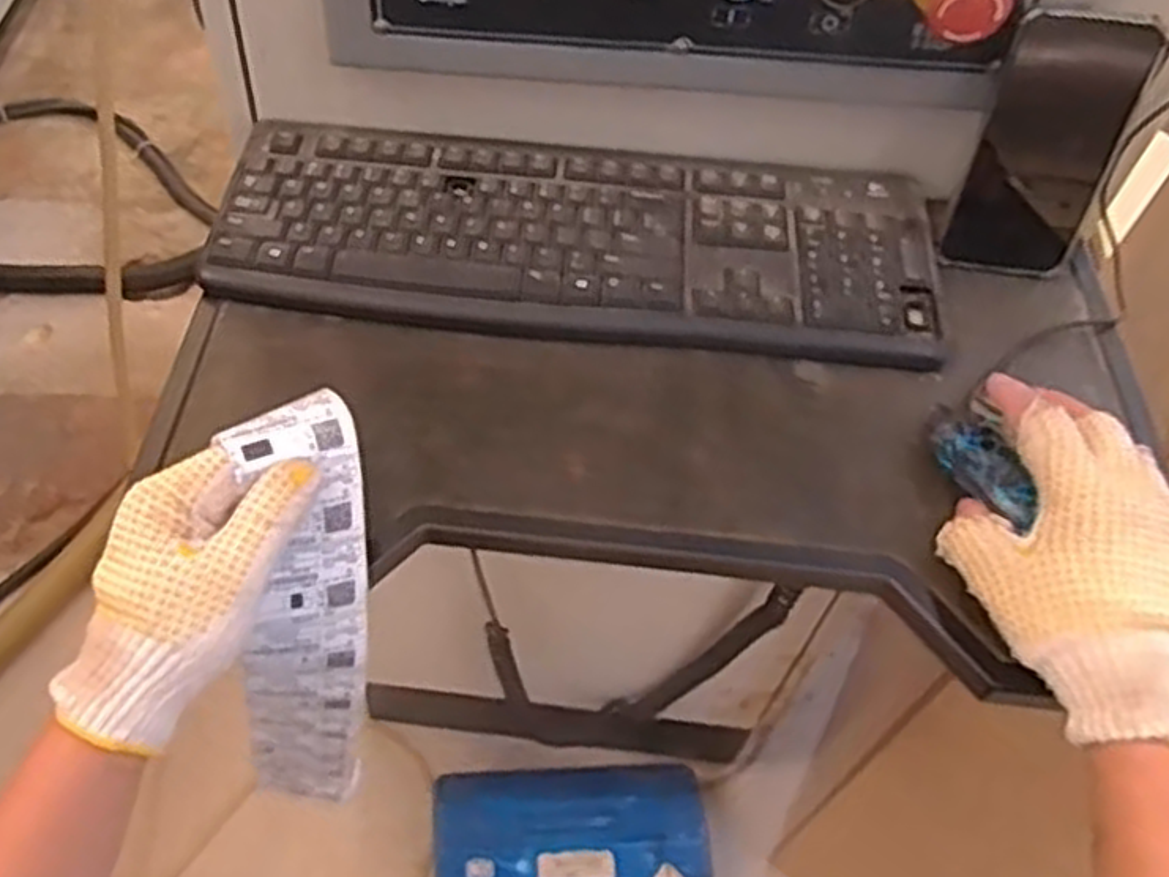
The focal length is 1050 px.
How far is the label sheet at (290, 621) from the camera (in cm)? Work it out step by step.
Edge pixels: (285, 405), (332, 801)
Real span ≈ 21.4 cm
Span in pixels = √((332 − 285)² + (801 − 405)²) = 399 px
Distance from the camera = focal length × real span ÷ span in pixels = 1050 × 21.4 ÷ 399 = 56.3 cm
